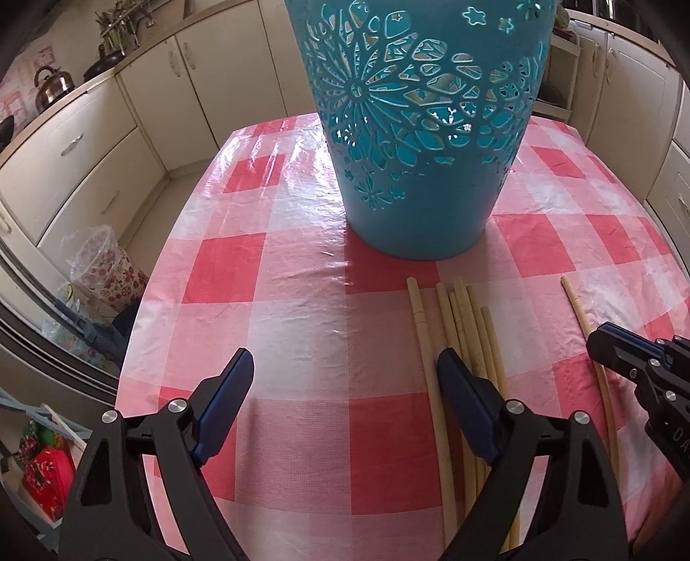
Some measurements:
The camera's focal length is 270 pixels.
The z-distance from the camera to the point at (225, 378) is 3.4 inches.
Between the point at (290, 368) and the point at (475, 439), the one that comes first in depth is the point at (475, 439).
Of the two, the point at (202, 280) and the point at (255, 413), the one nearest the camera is the point at (255, 413).
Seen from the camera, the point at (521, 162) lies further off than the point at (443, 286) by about 2.5 inches.
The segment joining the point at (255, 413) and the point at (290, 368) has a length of 1.2 inches.
